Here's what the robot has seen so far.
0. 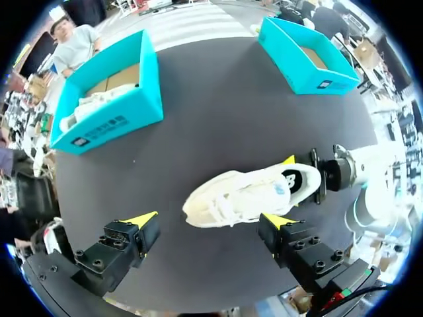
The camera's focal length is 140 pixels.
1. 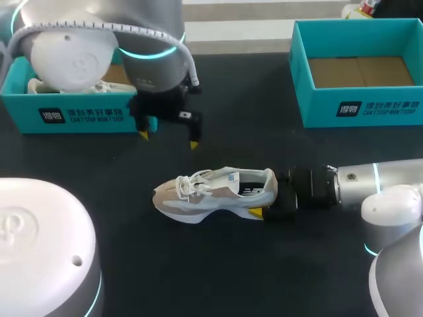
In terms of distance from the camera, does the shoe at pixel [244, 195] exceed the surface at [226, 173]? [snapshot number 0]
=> no
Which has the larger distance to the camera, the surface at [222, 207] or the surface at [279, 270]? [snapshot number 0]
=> Of the two, the surface at [222, 207] and the surface at [279, 270], the farther is the surface at [279, 270].
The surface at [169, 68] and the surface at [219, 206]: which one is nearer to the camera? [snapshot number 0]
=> Between the surface at [169, 68] and the surface at [219, 206], the one that comes first in depth is the surface at [219, 206].
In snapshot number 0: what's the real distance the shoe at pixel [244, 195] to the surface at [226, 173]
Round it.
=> The estimated distance from the surface at [226, 173] to the shoe at pixel [244, 195] is 9cm.
